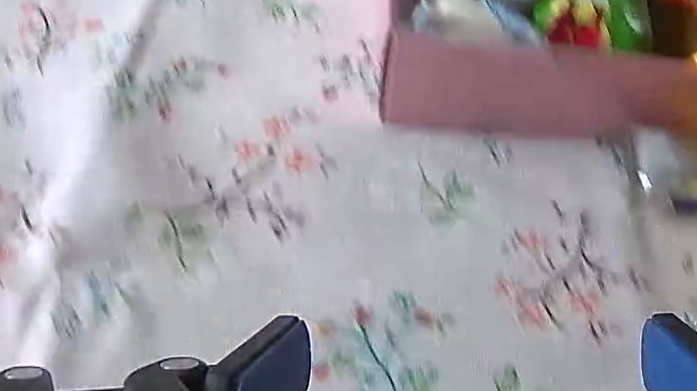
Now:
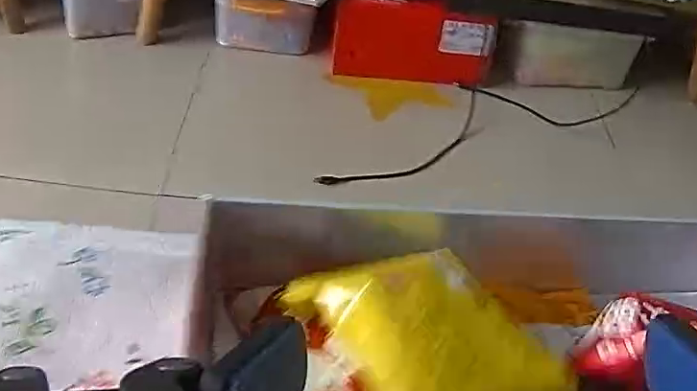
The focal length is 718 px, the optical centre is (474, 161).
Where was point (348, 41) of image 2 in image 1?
out of view
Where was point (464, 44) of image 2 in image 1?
out of view
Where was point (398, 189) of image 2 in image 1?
out of view
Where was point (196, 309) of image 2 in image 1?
out of view
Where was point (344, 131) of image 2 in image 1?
out of view
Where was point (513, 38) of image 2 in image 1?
out of view
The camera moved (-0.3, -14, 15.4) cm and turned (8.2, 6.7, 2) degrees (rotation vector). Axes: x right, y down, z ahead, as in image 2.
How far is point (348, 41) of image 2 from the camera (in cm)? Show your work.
In image 1: out of view, so can't triangulate
Estimated depth ≈ 97.3 cm
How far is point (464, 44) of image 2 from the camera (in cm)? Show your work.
In image 1: out of view, so can't triangulate
Estimated depth ≈ 100.4 cm
